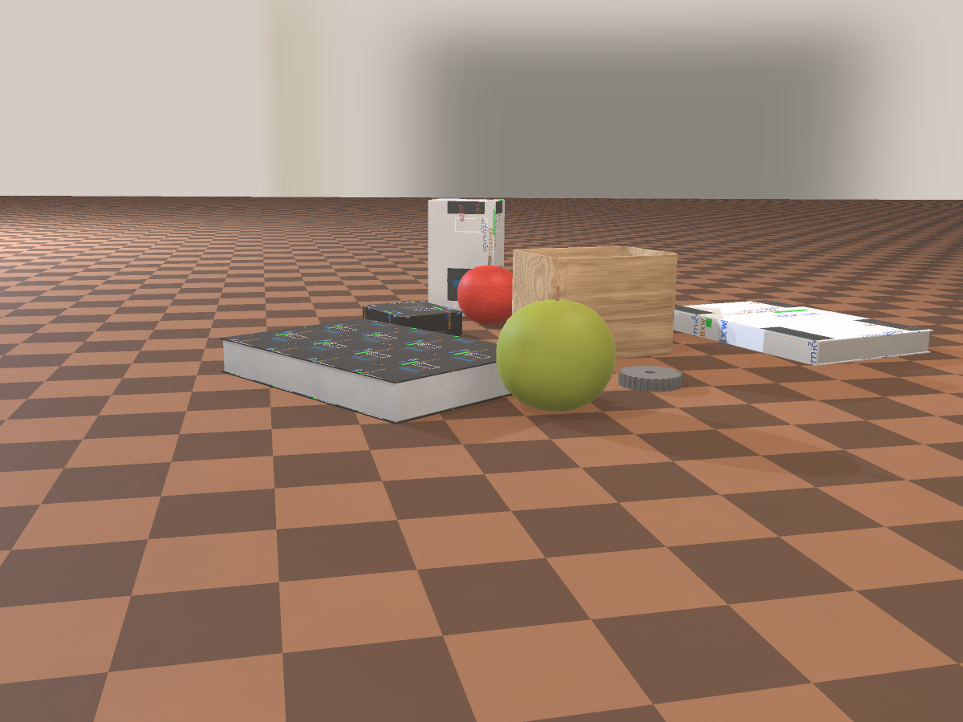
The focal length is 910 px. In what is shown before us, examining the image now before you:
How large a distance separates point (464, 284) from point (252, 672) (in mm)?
670

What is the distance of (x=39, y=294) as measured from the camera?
1137mm

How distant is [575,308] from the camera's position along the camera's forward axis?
23.36 inches

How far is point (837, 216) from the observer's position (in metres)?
3.53

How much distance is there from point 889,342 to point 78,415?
0.67 m

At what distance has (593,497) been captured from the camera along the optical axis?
1.484 feet

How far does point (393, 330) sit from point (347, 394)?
151 millimetres

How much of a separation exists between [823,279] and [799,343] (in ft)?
2.22

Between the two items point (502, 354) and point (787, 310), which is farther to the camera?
point (787, 310)

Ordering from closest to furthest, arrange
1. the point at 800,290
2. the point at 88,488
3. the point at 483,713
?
1. the point at 483,713
2. the point at 88,488
3. the point at 800,290

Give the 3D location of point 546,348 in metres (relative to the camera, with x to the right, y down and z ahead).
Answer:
(0.041, -0.008, 0.576)

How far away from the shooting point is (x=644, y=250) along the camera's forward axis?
845 mm

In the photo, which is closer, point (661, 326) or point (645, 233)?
point (661, 326)

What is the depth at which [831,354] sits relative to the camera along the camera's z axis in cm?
77.8

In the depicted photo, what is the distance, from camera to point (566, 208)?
391.4 centimetres

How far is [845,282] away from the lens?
1363mm

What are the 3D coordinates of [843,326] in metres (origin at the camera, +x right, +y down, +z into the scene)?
(0.336, -0.032, 0.844)
